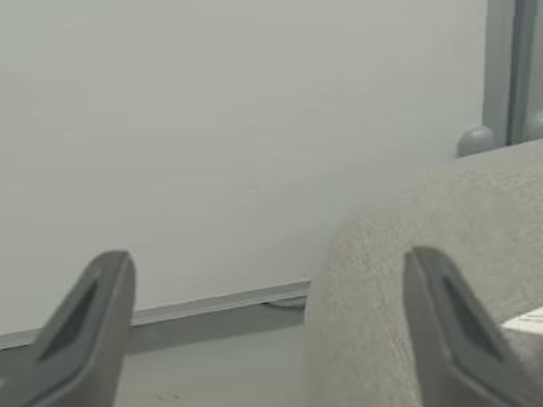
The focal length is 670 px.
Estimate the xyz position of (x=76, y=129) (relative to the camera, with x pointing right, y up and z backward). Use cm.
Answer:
(-19.6, 7.5, -66.0)

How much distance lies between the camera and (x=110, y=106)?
653 millimetres

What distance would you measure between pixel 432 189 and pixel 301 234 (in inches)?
14.25

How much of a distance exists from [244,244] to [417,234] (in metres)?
0.40

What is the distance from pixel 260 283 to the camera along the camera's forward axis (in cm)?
78.7

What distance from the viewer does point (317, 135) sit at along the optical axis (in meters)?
0.70

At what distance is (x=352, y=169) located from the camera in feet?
2.40

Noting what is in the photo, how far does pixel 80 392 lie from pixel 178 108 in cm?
59.9

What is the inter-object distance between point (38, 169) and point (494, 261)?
0.50 m

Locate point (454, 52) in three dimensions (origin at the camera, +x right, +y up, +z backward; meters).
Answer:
(0.187, 0.155, -0.682)

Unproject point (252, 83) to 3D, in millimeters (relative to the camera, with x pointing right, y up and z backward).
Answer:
(-19, 121, -665)

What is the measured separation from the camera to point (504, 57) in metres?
0.69

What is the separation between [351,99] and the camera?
69.0 cm

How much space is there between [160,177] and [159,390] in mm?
260

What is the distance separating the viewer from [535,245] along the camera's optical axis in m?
0.33

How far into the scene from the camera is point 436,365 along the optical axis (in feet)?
0.28

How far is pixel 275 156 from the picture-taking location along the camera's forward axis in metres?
0.71
